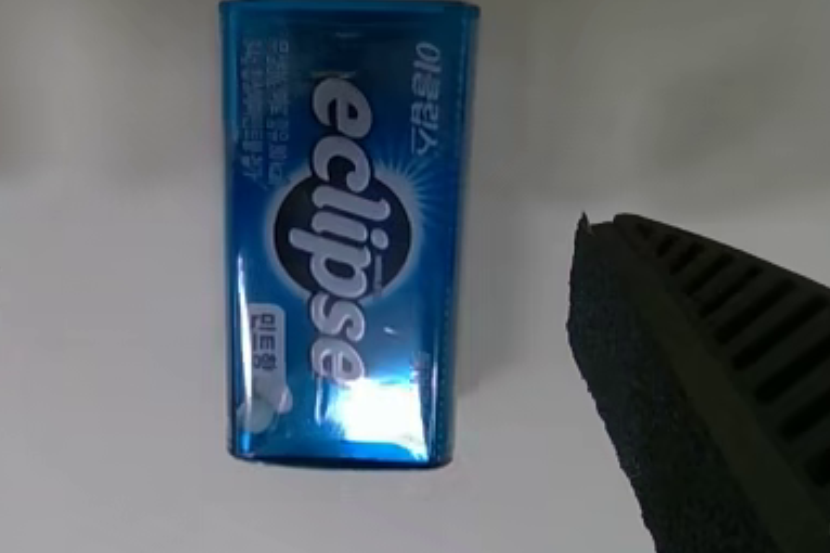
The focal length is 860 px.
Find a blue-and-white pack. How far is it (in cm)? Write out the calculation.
Pixel: (347, 92)
Edge pixels: (348, 1), (348, 465)
Size in the image = 465 − 1 = 464 px
True size ≈ 7.5 cm
Distance = focal length × true size ÷ size in the image = 860 × 7.5 ÷ 464 = 13.9 cm
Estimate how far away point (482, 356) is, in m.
0.167
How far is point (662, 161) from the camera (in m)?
0.155
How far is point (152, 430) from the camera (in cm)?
17.5
